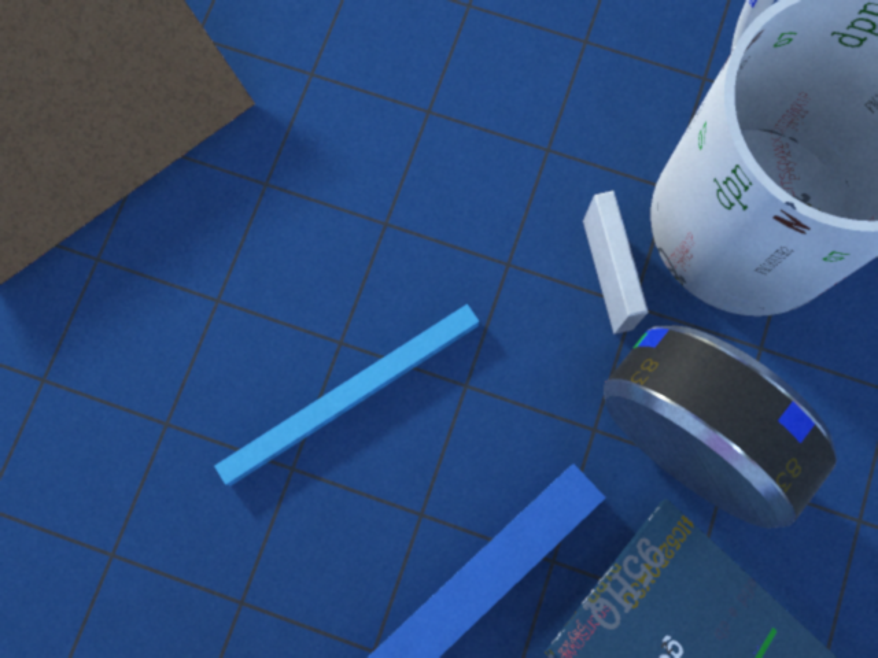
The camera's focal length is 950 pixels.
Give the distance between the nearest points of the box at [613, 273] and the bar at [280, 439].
2.2 in
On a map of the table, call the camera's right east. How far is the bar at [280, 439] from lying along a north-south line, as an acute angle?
58°
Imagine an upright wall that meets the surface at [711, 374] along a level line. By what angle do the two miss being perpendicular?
23°
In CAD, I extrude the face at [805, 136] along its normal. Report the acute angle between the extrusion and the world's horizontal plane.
0°
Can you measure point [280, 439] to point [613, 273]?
6.1 in
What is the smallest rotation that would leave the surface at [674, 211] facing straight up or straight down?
90°
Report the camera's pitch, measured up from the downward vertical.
13°
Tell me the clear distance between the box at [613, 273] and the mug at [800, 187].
0.8 in
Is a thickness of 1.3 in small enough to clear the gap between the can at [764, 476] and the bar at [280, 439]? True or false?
true
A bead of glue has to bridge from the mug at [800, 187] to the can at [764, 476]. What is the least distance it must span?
1.4 in
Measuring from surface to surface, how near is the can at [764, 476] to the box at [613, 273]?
0.4 in
